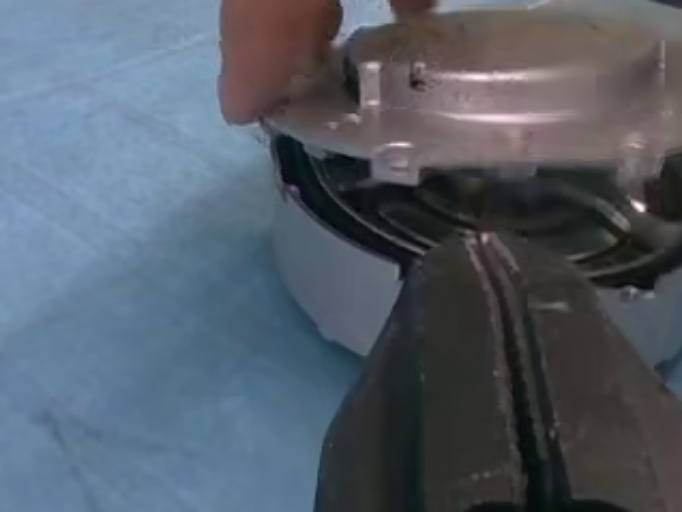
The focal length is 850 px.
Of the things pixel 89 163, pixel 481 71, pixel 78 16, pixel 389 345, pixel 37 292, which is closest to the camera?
pixel 389 345

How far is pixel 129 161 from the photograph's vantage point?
0.216 m

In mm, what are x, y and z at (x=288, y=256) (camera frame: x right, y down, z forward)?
(-10, 0, 162)

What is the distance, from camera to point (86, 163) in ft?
0.707

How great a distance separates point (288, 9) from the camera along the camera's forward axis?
13.8cm

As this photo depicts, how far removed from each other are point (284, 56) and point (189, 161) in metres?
0.077

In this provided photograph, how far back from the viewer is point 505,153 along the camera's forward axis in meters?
0.135

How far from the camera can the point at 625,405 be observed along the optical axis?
0.222 feet

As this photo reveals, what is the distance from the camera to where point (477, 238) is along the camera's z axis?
0.092 metres

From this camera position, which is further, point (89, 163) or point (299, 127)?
point (89, 163)

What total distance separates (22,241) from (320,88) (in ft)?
0.260

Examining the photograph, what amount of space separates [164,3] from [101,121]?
83 millimetres

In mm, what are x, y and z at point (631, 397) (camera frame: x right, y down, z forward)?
(24, 12, 69)

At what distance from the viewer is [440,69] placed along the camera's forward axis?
140mm

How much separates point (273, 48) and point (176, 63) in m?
0.124

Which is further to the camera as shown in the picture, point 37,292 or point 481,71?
point 37,292

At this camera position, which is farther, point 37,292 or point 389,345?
point 37,292

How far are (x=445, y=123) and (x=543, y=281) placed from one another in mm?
64

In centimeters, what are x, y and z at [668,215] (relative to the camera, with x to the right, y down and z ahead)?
(6.0, -0.7, 15.1)

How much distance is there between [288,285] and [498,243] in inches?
3.17

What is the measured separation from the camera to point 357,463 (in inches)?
2.49

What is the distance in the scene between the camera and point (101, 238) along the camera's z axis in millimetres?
192

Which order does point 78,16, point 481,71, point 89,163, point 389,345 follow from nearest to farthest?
point 389,345
point 481,71
point 89,163
point 78,16
